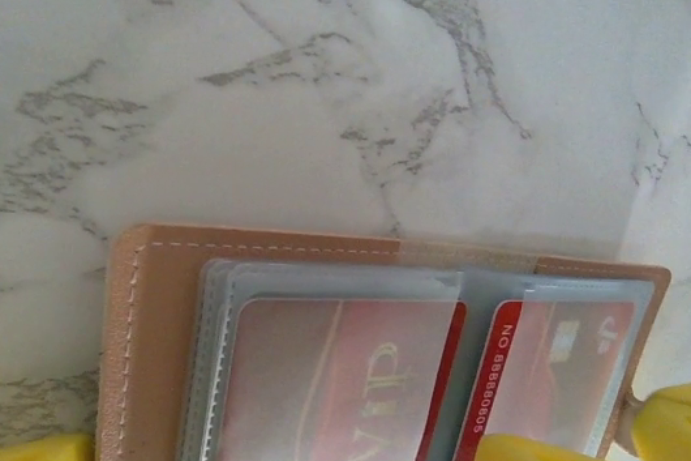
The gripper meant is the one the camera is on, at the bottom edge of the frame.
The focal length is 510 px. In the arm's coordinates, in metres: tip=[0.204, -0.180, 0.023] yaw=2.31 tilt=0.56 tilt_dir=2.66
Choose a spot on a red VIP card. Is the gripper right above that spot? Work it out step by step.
Red VIP card: pixel (329, 413)
Going straight down, the gripper lands at: (287, 460)
Error right in the image ≈ 0.008 m
Error up in the image ≈ 0.007 m
Image right, in the arm's axes = (cos(yaw), sin(yaw)) = (cos(2.31), sin(2.31)) = (-0.674, 0.739)
Image up, in the arm's axes = (-sin(yaw), cos(yaw)) = (-0.739, -0.674)
Move = error right × image right + error up × image up = 0.008 × (-0.674, 0.739) + 0.007 × (-0.739, -0.674) = (-0.011, 0.001) m
Target = tip + move = (0.204, -0.180) + (-0.011, 0.001) = (0.193, -0.179) m
Distance to move = √((-0.011)² + 0.001²) = 0.011 m
Lined up (within 0.02 m)? 0.011 < 0.02, so yes
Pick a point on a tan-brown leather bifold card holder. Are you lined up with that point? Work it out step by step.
Tan-brown leather bifold card holder: pixel (158, 260)
Going straight down, the gripper lands at: (287, 460)
Error right in the image ≈ -0.019 m
Error up in the image ≈ 0.038 m
Image right, in the arm's axes = (cos(yaw), sin(yaw)) = (cos(2.31), sin(2.31)) = (-0.674, 0.739)
Image up, in the arm's axes = (-sin(yaw), cos(yaw)) = (-0.739, -0.674)
Move = error right × image right + error up × image up = -0.019 × (-0.674, 0.739) + 0.038 × (-0.739, -0.674) = (-0.015, -0.040) m
Target = tip + move = (0.204, -0.180) + (-0.015, -0.040) = (0.189, -0.220) m
Distance to move = √((-0.015)² + (-0.040)²) = 0.043 m
Lined up (within 0.02 m)? 0.043 ≥ 0.02, so no
